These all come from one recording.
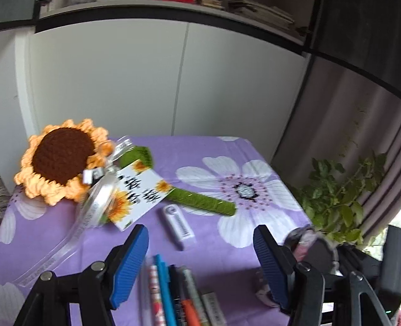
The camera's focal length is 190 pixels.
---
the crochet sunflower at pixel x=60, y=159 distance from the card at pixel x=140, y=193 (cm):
15.1
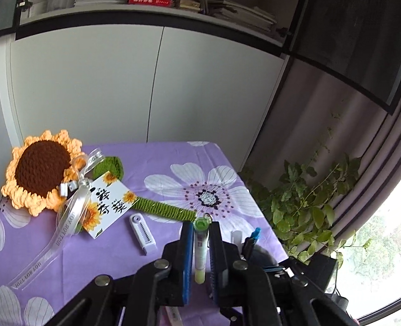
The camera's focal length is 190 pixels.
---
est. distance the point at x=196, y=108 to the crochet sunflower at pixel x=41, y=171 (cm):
59.2
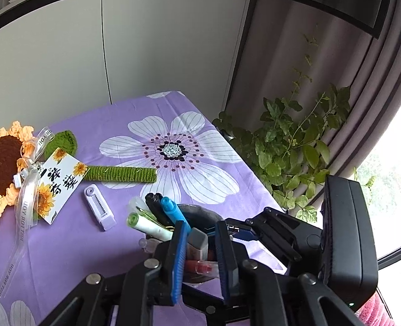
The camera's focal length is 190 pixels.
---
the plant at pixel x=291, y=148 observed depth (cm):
56.7
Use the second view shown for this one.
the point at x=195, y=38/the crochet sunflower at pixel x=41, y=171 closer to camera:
crochet sunflower at pixel x=41, y=171
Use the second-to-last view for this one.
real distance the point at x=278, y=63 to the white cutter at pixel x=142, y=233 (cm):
81.5
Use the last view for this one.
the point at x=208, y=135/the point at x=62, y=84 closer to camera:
point at x=208, y=135
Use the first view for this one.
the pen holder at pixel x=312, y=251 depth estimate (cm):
17.1
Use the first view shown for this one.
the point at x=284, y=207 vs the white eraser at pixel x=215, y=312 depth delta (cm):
17.9
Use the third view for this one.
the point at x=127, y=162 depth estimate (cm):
31.8
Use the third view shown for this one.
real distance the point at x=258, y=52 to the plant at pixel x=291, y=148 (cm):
45.8
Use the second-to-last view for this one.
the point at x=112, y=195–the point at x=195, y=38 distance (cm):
54.5
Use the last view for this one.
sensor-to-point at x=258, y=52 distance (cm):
70.8
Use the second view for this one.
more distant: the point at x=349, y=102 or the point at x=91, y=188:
point at x=349, y=102
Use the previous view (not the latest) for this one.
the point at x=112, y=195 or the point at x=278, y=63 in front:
point at x=112, y=195
